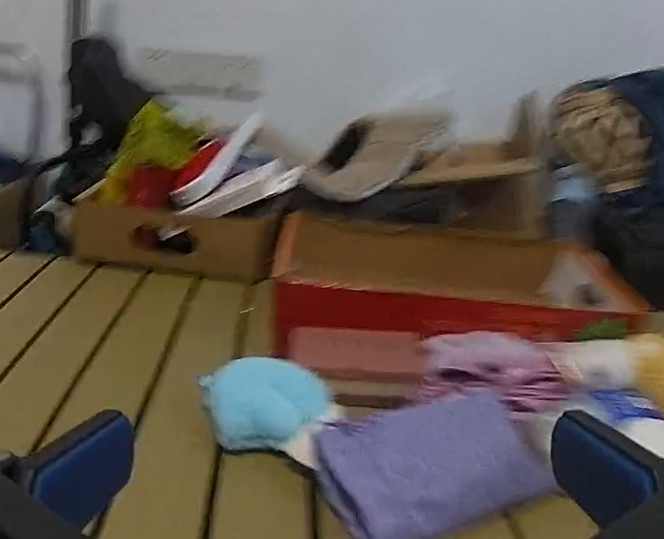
Prompt: Relative to the camera, is pixel (188, 433) nearer than pixel (215, 267)? True or false?
Response: true

Prompt: Checking: how far is pixel (32, 142) from my camera right now? Tell me briefly.
Response: Pixel (32, 142) lies at roughly 1255 mm from the camera.

Prompt: whats closer to the camera pixel (317, 498) or pixel (638, 172)
Tell me briefly.
Response: Between pixel (638, 172) and pixel (317, 498), the nearer to the camera turns out to be pixel (317, 498).

Prompt: What's the camera's distance to pixel (357, 17)? Tell me briefly.
Response: Pixel (357, 17) is at a depth of 1216 mm.

Prompt: Give me the range from the camera to pixel (116, 145). Tell me briefly.
Response: Along the camera's viewing axis, pixel (116, 145) is 1037 mm out.

Prompt: How far does pixel (215, 267) sit from pixel (638, 172)? Tell me briefly.
Response: The Euclidean distance from pixel (638, 172) to pixel (215, 267) measures 822 mm.

Prompt: Pixel (317, 498) and pixel (116, 145): distance? Tell me briefly.
Response: The distance separating pixel (317, 498) and pixel (116, 145) is roughly 818 mm.

